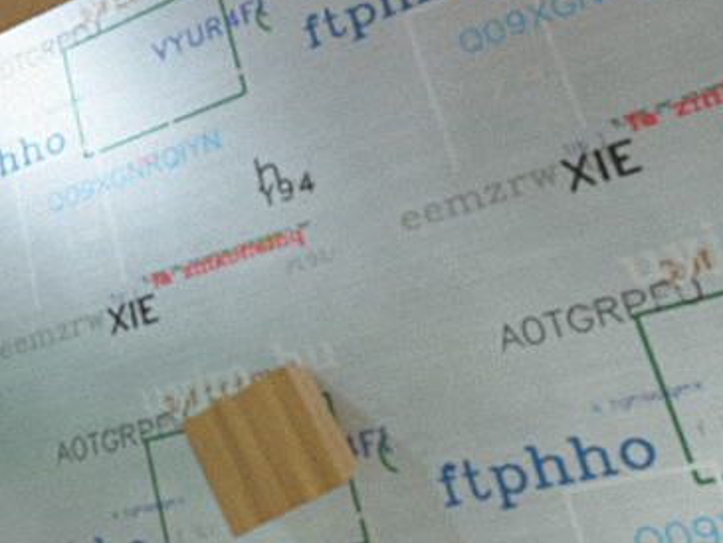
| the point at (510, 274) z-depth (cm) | 18.7 |
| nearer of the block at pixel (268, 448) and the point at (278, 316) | block at pixel (268, 448) |
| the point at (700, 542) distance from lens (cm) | 16.9 |
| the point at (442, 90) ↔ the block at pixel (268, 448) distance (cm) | 13.3 |
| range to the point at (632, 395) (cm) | 17.7 |
